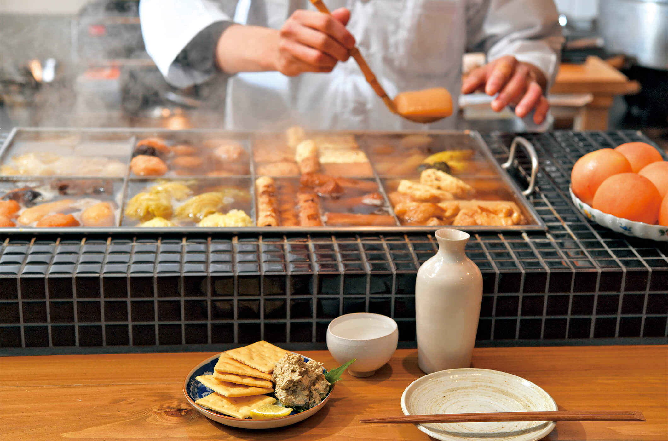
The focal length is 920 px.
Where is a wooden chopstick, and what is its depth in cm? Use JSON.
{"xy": [518, 416], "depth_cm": 74.4}
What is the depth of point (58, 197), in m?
1.039
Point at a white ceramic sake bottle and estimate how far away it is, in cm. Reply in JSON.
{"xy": [447, 305], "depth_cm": 81.0}
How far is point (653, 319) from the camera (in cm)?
92.9
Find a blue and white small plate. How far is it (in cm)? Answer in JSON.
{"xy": [204, 391], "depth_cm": 79.0}
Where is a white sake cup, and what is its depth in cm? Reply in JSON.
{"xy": [363, 341], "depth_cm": 81.9}
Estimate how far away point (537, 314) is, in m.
0.917
